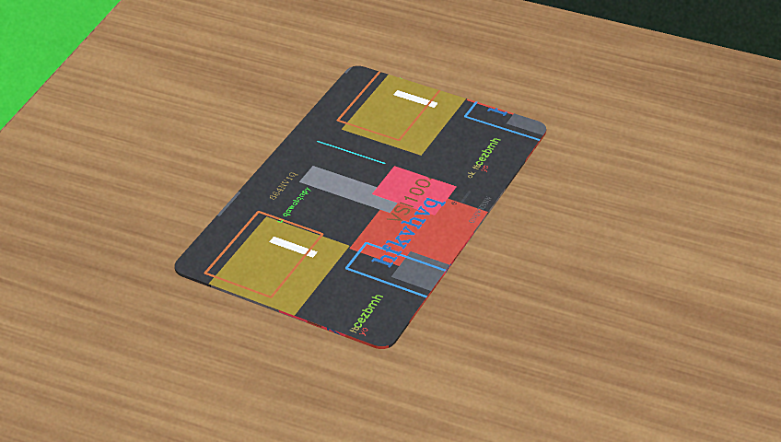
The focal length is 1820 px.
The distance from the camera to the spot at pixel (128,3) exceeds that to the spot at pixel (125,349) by 10 cm.
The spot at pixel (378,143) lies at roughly 43 cm from the camera.
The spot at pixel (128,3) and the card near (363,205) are 10 cm apart.
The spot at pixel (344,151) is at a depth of 43 cm.
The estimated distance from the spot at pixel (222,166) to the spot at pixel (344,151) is 3 cm.
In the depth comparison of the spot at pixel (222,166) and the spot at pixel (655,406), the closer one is the spot at pixel (655,406).
